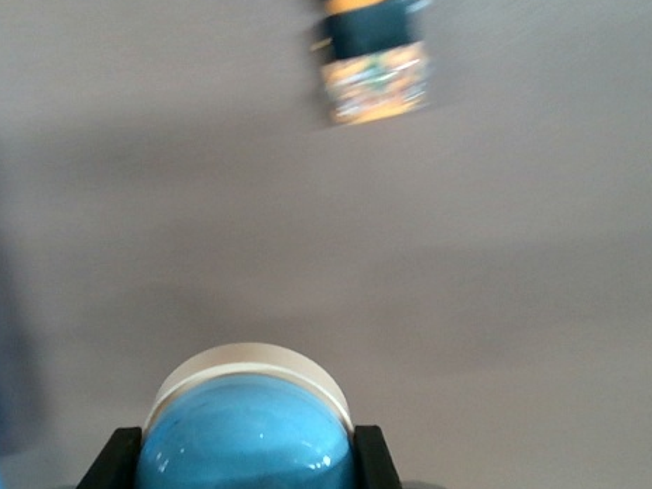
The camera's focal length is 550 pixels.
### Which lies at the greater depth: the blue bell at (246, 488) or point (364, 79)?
point (364, 79)

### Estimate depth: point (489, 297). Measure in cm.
About 26.3 cm.

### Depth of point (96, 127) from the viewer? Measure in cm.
Its depth is about 22.8 cm.

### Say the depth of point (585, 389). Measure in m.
Around 0.283 m.

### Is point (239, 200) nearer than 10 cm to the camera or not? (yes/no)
No

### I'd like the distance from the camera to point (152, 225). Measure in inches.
The camera is 9.6 in from point (152, 225).

